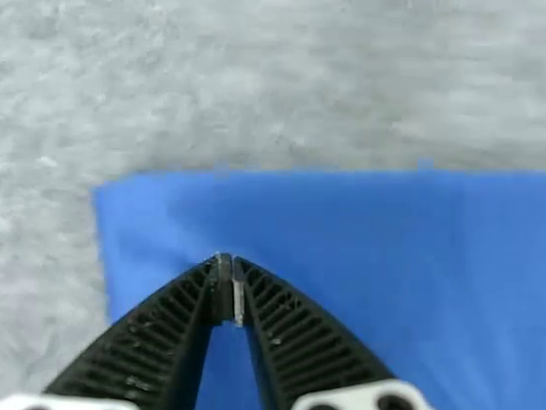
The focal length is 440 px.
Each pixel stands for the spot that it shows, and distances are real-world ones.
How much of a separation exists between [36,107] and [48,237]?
41 mm

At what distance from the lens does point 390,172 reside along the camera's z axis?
6.01 inches

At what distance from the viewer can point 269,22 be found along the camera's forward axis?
153mm

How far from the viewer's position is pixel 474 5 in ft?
0.566

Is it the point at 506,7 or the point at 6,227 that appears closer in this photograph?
the point at 6,227

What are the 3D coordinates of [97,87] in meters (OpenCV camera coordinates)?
(-0.057, -0.038, 0.140)

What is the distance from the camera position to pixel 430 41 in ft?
0.555

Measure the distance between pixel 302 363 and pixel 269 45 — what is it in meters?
0.109

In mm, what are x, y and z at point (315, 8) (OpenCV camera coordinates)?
(15, -69, 157)

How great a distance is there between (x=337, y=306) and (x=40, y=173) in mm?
104

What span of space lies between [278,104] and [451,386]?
4.35 inches

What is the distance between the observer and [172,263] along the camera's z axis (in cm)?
13.8

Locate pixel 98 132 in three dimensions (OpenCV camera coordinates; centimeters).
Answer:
(-5.7, -2.3, 14.1)

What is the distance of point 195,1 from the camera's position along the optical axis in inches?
5.77

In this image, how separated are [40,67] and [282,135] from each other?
0.268 ft

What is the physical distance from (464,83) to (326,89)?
55mm

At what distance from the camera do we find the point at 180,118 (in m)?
0.148

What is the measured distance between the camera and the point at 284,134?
15.8 centimetres

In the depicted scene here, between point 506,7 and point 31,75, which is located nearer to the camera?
point 31,75

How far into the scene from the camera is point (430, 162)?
6.80 inches
